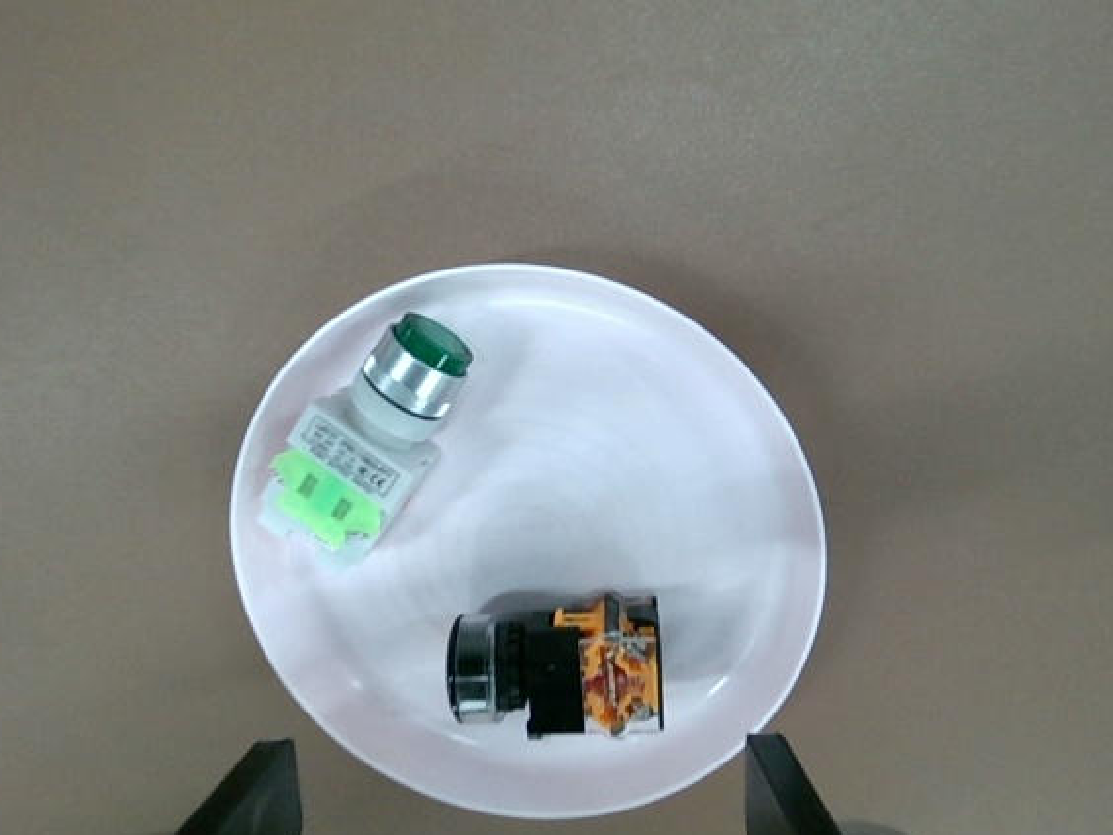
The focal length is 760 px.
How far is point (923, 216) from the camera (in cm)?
20.7
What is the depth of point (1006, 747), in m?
0.25
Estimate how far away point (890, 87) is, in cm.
19.8
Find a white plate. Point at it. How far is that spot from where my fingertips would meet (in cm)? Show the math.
Where the fingertips would meet: pixel (520, 749), depth ≈ 16.4 cm
White plate: pixel (620, 459), depth ≈ 23.6 cm
Ahead = object depth - fingertip depth = 23.6 - 16.4 = 7.2 cm
Right of the fingertips ≈ 2.6 cm
Down from the fingertips ≈ -6.4 cm
Total distance = √(ahead² + right² + down²) = √(7.2² + 2.6² + (-6.4)²) = 10.0 cm
